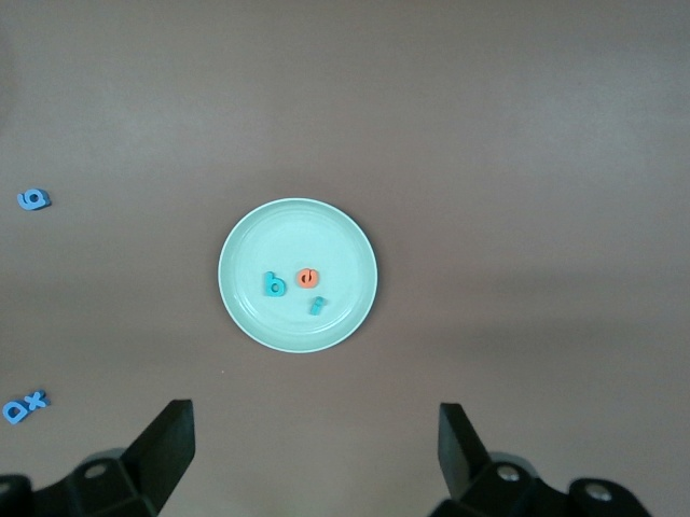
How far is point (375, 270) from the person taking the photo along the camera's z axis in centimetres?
51.6

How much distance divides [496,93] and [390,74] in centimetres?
13.0

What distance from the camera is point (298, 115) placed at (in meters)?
0.509

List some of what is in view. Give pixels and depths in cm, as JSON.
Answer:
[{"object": "green plate", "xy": [325, 238], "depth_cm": 52.7}]

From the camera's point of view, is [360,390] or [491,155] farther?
[360,390]

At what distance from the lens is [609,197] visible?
521mm

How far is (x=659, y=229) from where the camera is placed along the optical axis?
1.730ft

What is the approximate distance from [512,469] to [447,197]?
0.449 meters

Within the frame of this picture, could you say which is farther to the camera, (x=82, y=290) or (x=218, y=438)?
(x=218, y=438)

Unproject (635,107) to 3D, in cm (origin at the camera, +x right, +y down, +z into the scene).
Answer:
(35.0, -18.6, 50.2)

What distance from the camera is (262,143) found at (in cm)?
51.6

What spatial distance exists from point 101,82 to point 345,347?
452mm

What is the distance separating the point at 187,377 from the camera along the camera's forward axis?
0.573m

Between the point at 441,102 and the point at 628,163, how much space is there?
0.804ft

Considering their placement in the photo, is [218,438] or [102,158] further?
[218,438]

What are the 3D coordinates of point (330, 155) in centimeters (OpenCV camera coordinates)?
(-2.1, -13.0, 51.7)

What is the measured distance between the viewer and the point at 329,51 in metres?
0.496

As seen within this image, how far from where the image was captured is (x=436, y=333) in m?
0.555
